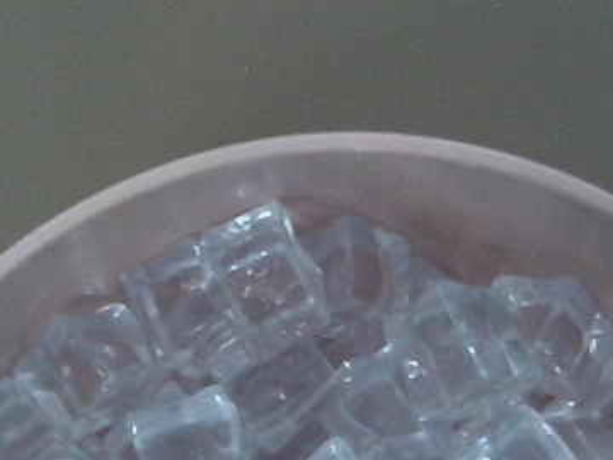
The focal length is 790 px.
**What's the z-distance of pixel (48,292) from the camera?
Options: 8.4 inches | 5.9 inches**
5.9 inches

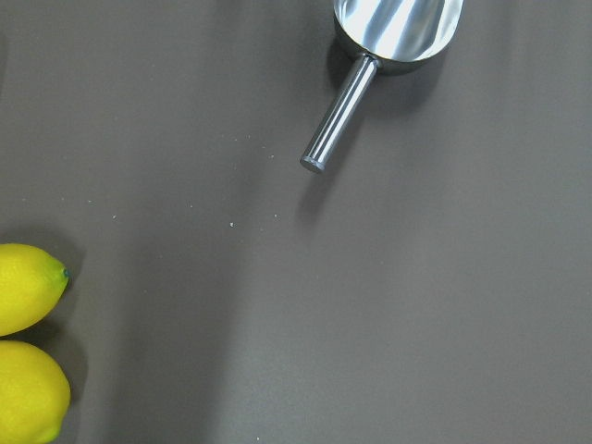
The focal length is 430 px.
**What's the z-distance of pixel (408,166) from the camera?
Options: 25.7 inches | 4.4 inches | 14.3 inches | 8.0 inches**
14.3 inches

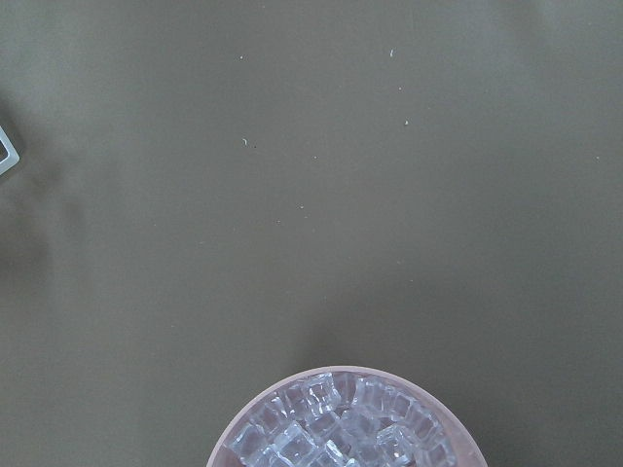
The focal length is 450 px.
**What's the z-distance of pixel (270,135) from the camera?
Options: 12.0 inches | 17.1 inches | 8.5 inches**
17.1 inches

